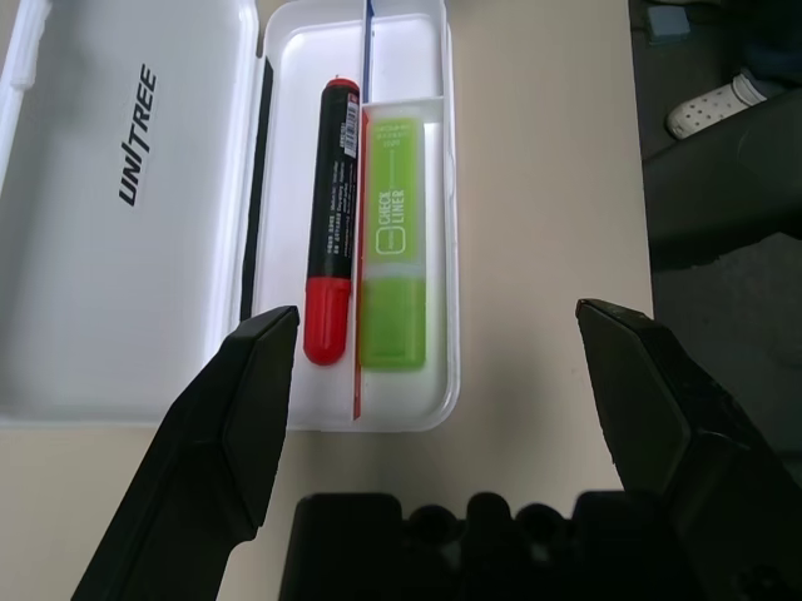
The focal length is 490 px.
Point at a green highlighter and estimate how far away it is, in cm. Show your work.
Position in the image: (394, 268)
Edge pixels: (365, 243), (424, 243)
Size in pixels = 424 - 365 = 59 px
True size: about 2.3 cm
Distance = focal length * true size / size in pixels = 490 * 2.3 / 59 = 19.1 cm
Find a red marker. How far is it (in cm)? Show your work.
Position in the image: (330, 268)
Edge pixels: (324, 365), (341, 78)
Size in pixels = sqrt((341 - 324)^2 + (365 - 78)^2) = 288 px
True size: about 12.3 cm
Distance = focal length * true size / size in pixels = 490 * 12.3 / 288 = 20.9 cm
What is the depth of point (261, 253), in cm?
20.9
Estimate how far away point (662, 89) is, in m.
1.01
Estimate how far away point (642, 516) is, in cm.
6.2
